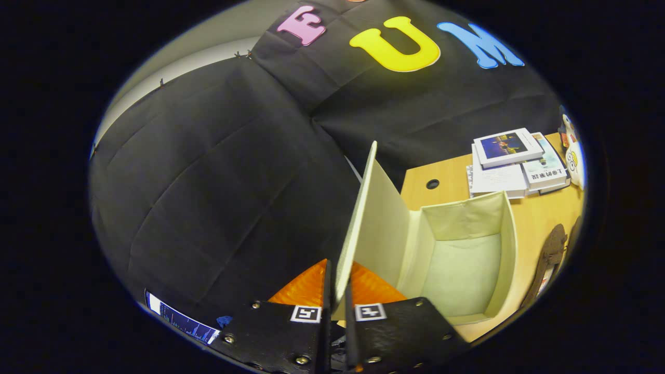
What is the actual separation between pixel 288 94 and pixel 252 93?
0.201 meters

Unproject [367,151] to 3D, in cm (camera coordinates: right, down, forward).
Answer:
(16.6, -26.1, 88.5)

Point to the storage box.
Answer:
[506, 244]

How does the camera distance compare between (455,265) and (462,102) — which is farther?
(462,102)

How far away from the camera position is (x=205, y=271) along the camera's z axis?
0.391m

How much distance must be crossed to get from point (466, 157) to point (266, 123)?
2.882 feet

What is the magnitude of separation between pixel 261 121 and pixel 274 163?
234 millimetres

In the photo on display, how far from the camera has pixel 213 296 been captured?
0.371 metres

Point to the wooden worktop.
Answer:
(540, 218)

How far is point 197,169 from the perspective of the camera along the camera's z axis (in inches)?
17.38

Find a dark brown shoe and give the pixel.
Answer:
(548, 254)

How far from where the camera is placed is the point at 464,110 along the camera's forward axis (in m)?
0.466

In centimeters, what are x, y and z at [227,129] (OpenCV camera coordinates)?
(-43.3, -29.3, 52.7)

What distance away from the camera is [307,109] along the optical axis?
831 mm

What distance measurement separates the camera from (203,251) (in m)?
0.408

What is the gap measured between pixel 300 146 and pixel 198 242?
25.06 inches

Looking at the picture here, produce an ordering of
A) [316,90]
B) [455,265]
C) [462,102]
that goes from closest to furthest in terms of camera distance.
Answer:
[455,265]
[462,102]
[316,90]

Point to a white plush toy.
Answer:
(574, 158)

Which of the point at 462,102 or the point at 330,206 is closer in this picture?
the point at 462,102

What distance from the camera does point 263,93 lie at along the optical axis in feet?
2.088

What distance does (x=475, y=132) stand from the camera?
0.502m
